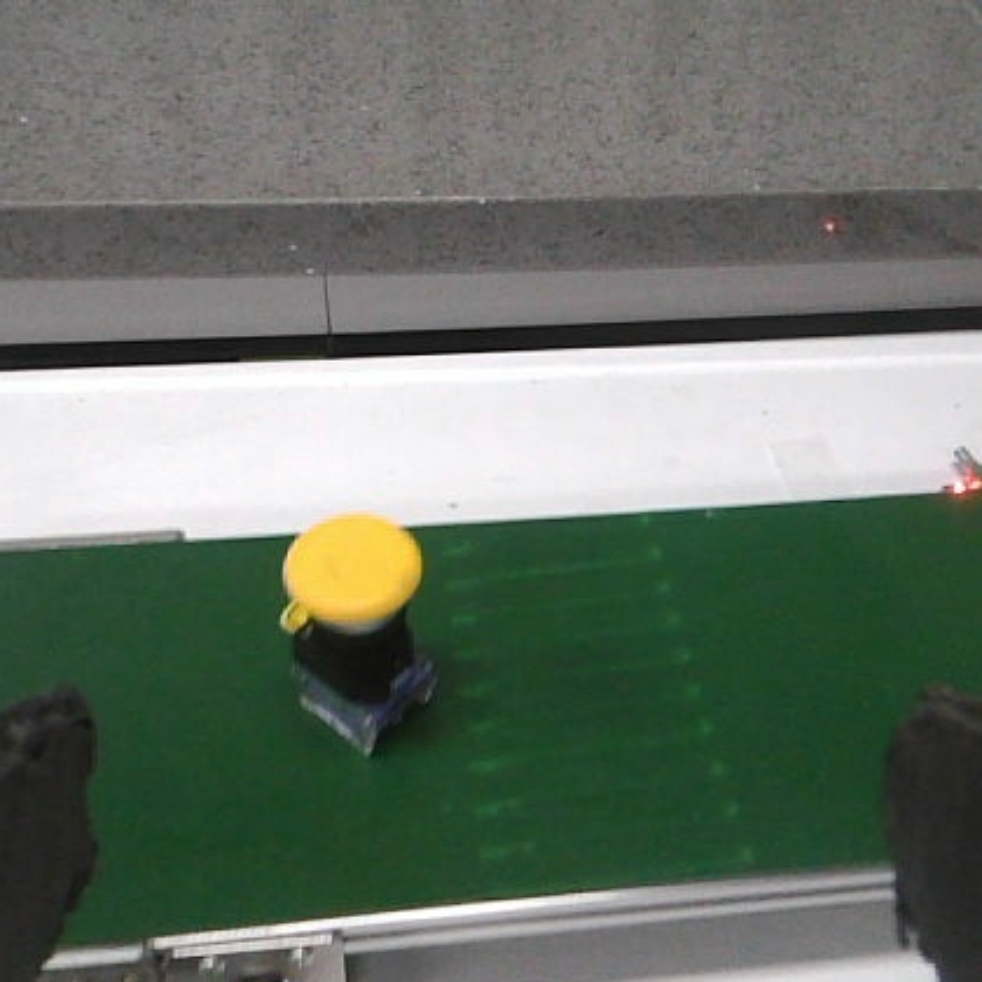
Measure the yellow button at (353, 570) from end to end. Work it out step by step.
Actual span ≈ 3.8 cm
Opposite edges: (284, 570), (422, 570)
Apparent span = 422 − 284 = 138 px
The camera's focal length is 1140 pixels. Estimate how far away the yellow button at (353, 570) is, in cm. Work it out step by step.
Depth = focal length × actual span / apparent span = 1140 × 3.8 / 138 = 31.4 cm
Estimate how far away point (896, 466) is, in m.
0.549
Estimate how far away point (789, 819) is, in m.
0.350
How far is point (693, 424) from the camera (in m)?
0.563
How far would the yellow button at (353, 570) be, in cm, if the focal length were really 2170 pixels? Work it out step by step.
Depth = focal length × actual span / apparent span = 2170 × 3.8 / 138 = 59.8 cm
